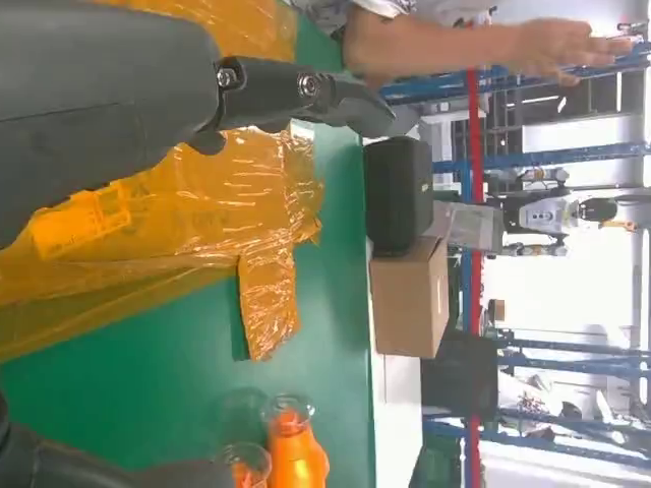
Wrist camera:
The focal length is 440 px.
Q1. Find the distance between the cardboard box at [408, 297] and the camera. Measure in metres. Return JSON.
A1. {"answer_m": 0.872}

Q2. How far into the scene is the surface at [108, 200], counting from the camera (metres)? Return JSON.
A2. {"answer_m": 0.293}

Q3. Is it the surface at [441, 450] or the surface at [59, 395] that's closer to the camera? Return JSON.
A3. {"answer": "surface at [59, 395]"}

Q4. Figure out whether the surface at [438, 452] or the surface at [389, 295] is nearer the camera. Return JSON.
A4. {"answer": "surface at [389, 295]"}

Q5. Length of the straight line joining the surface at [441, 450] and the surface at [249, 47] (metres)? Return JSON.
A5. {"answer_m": 2.588}

